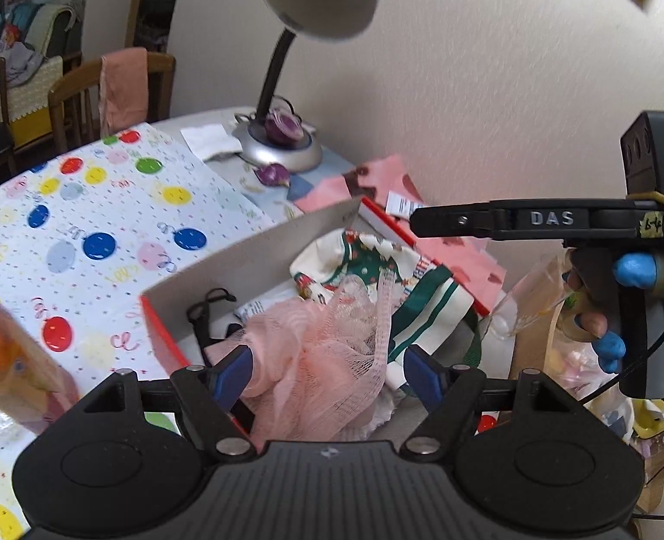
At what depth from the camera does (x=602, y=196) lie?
0.415m

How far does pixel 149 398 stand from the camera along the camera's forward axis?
0.256ft

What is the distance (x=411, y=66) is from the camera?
500 mm

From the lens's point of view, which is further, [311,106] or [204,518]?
[311,106]

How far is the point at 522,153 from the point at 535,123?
0.063m

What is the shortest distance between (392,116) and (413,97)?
6.0 centimetres

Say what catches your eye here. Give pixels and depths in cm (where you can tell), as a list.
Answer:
- pink mesh bath pouf [327,344]
- black strap [202,314]: 25.4 cm
- red cardboard box [245,261]: 28.5 cm
- balloon-print cloth [94,227]: 32.5 cm

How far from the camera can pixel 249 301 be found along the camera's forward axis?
1.124 feet

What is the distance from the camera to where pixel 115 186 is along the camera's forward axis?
37.7cm

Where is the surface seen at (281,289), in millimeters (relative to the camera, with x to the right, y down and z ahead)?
(-58, 23, 370)

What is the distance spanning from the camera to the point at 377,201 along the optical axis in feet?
1.769

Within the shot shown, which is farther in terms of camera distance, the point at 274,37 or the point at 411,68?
the point at 274,37

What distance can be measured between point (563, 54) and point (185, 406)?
630 mm

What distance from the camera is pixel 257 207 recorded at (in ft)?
1.471

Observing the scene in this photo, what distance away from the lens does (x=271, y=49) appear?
610 millimetres

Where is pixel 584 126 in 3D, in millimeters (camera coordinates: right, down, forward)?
(428, -244, 380)

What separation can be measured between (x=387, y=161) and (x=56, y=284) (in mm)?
541

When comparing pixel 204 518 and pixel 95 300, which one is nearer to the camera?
pixel 204 518
